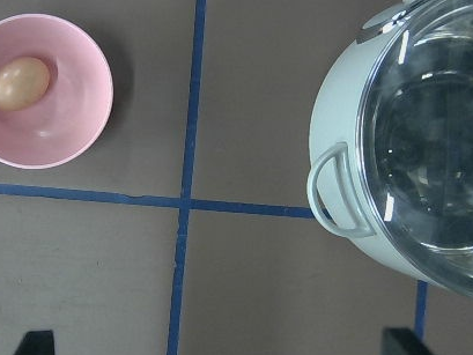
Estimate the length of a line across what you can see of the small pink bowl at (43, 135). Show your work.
Real size ≈ 13.4 cm
Opposite edges: (34, 14), (34, 168)
Size in pixels = 168 - 14 = 154 px
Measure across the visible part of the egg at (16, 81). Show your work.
Real size ≈ 4.4 cm
Opposite edges: (2, 67), (36, 101)
Size in pixels = sqrt((36 - 2)^2 + (101 - 67)^2) = 48 px
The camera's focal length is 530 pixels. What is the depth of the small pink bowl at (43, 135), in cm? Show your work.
Depth = focal length * real size / size in pixels = 530 * 13.4 / 154 = 46.1 cm
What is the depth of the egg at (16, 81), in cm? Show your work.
Depth = focal length * real size / size in pixels = 530 * 4.4 / 48 = 48.6 cm
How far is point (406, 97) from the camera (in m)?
0.486
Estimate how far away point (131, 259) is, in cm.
51.9
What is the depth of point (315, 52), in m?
0.525
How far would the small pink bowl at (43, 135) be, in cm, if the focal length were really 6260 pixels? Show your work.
Depth = focal length * real size / size in pixels = 6260 * 13.4 / 154 = 544.7 cm
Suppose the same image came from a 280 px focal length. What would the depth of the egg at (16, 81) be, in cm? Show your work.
Depth = focal length * real size / size in pixels = 280 * 4.4 / 48 = 25.7 cm
